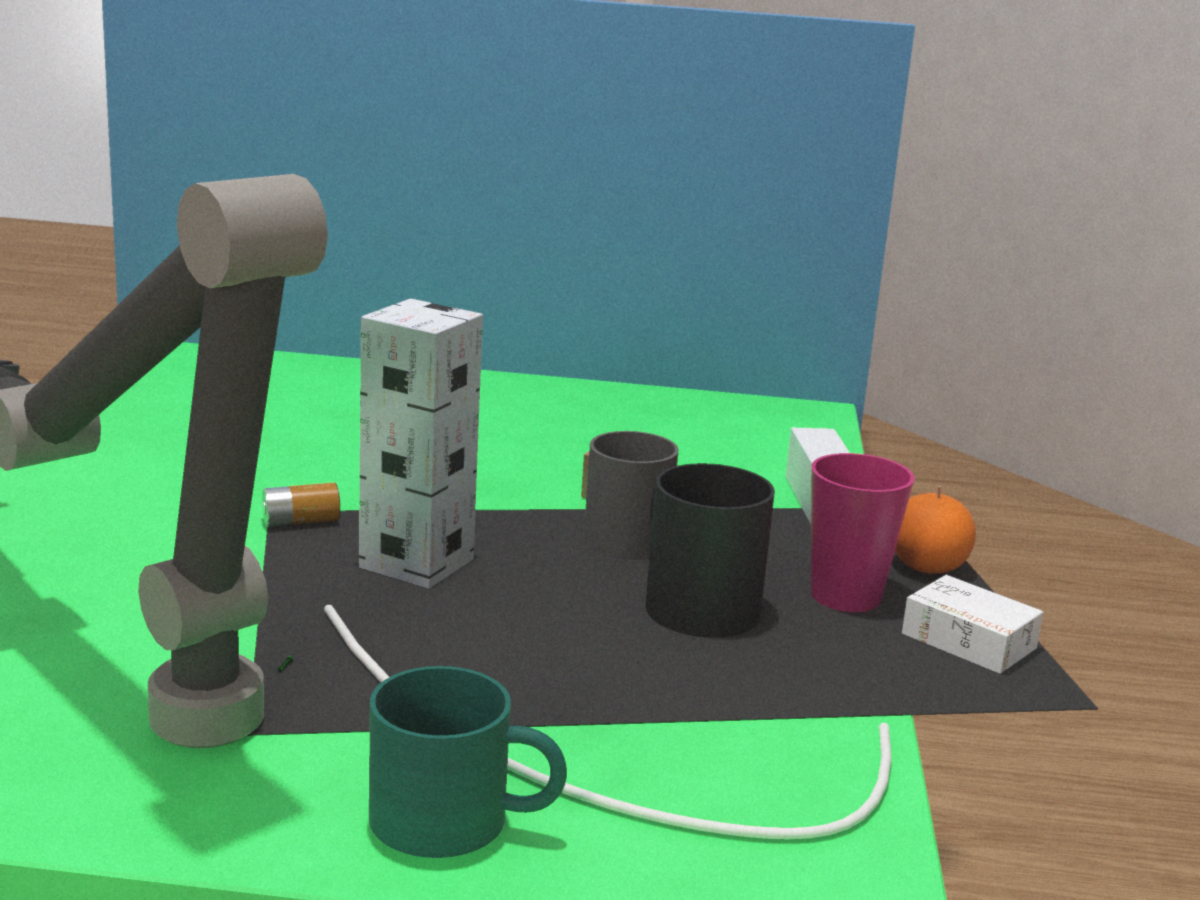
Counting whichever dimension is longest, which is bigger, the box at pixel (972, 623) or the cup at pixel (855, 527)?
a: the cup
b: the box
a
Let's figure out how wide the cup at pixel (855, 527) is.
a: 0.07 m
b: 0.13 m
a
